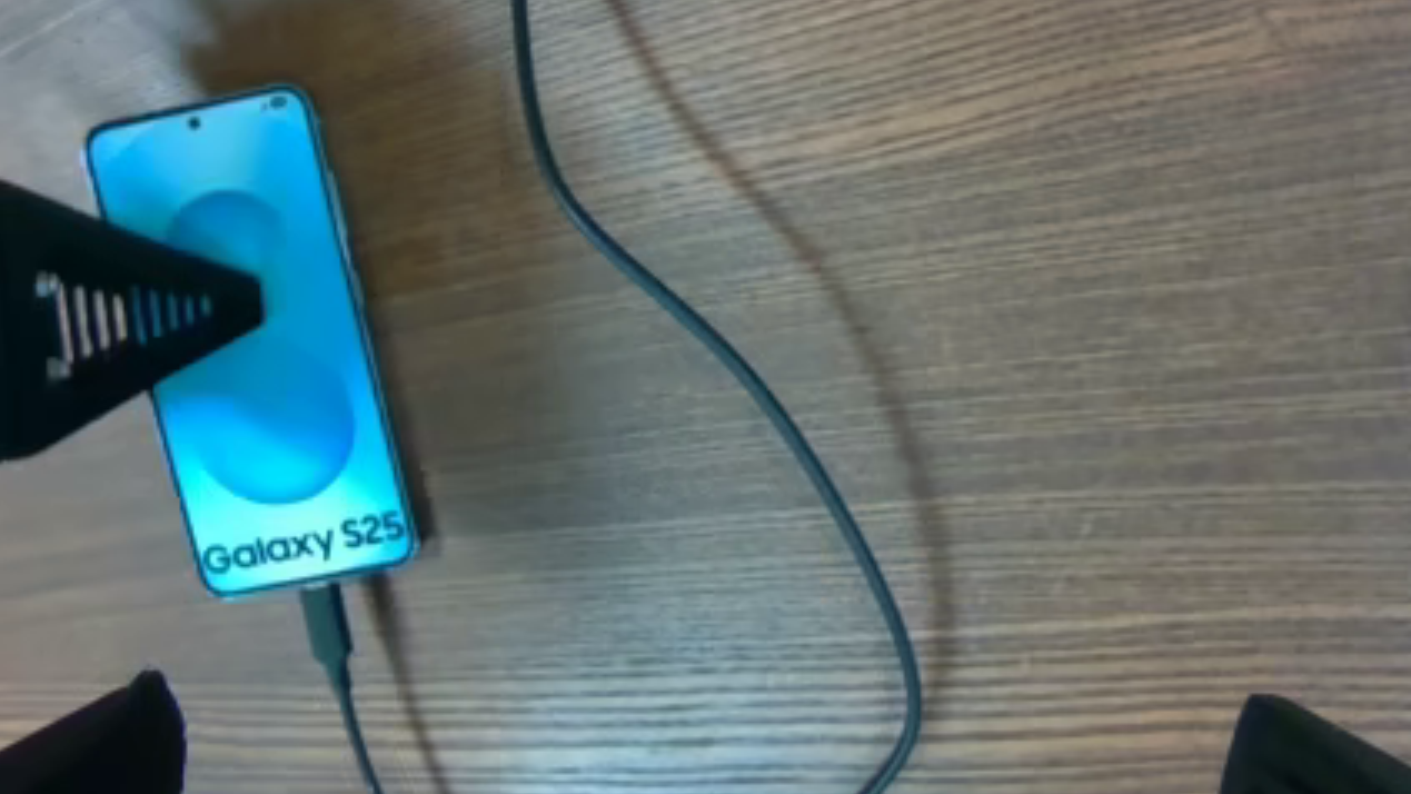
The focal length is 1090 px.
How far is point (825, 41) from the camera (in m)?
0.260
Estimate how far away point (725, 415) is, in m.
0.286
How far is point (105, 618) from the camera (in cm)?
38.8
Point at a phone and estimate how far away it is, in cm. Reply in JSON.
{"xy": [215, 181], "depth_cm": 30.9}
